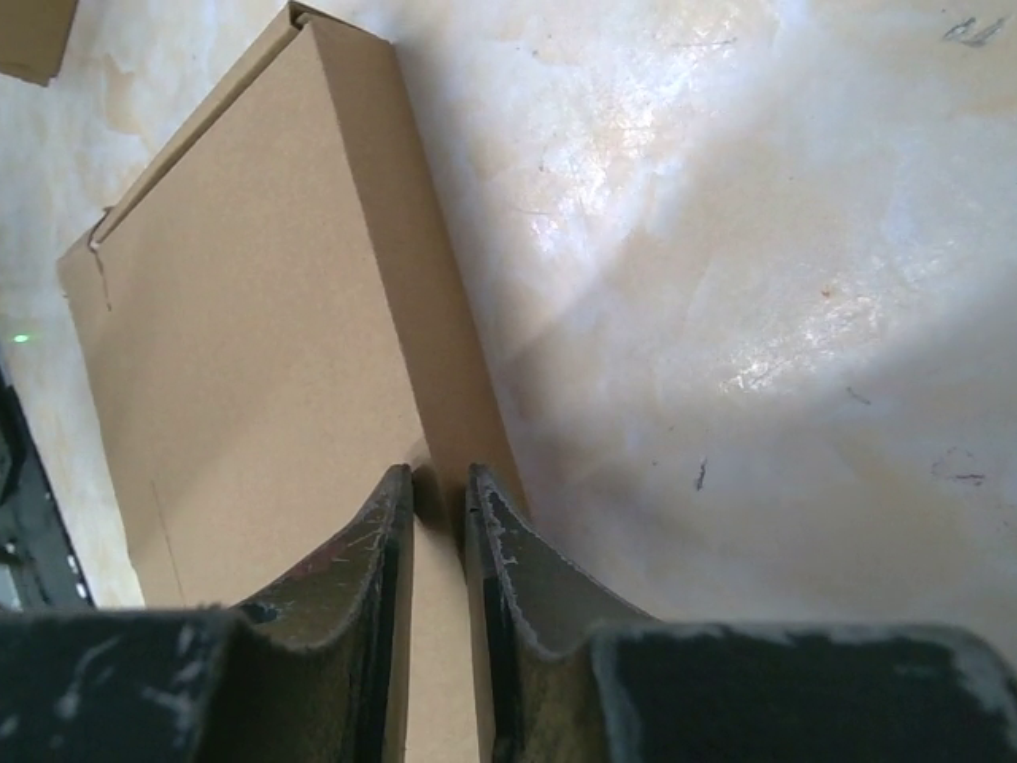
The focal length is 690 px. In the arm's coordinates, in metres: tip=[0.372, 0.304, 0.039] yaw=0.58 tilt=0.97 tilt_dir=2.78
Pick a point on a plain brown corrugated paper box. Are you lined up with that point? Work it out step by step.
Plain brown corrugated paper box: at (272, 318)
Where the gripper would land if lowered straight down: (448, 479)
Offset right in the image: about -0.055 m
Offset up in the image: about 0.034 m
Image right, in the arm's axes = (cos(yaw), sin(yaw)) = (cos(0.58), sin(0.58)) = (0.836, 0.548)
Image up, in the arm's axes = (-sin(yaw), cos(yaw)) = (-0.548, 0.836)
Move = offset right * image right + offset up * image up = -0.055 * (0.836, 0.548) + 0.034 * (-0.548, 0.836) = (-0.065, -0.002) m
New position = tip + move = (0.372, 0.304) + (-0.065, -0.002) = (0.307, 0.302) m
Distance to move = sqrt((-0.065)^2 + (-0.002)^2) = 0.065 m
Lined up (within 0.02 m)? 0.065 >= 0.02, so no
